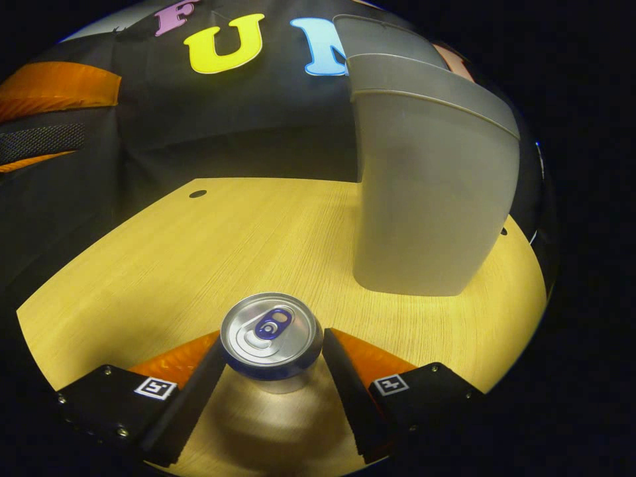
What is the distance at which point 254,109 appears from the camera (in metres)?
0.47

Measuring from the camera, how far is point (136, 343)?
15.6 cm

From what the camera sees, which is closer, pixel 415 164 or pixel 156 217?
pixel 415 164

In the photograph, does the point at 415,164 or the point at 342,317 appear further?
the point at 342,317

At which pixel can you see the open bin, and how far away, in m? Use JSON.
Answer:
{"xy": [426, 179], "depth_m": 0.164}

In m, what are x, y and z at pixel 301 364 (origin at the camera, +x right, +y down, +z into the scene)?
(-0.005, 0.081, 0.100)

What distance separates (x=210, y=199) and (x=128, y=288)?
0.34 metres

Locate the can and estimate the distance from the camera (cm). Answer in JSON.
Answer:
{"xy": [271, 339], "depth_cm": 10.5}

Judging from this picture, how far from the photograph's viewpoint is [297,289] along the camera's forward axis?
264mm

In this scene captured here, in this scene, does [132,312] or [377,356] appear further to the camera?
[132,312]

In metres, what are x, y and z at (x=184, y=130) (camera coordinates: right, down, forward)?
(-0.415, -0.416, 0.501)

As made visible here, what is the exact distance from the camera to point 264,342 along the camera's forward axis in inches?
4.06

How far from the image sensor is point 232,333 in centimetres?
10.6

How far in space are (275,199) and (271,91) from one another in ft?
1.18

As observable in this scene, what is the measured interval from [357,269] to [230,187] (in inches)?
18.24

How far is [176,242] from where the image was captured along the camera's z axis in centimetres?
33.7

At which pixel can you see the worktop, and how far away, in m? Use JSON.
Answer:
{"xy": [175, 265], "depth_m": 0.285}

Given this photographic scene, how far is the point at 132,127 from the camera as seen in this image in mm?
438

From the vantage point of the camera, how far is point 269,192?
1.704 ft

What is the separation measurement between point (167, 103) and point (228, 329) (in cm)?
78.9
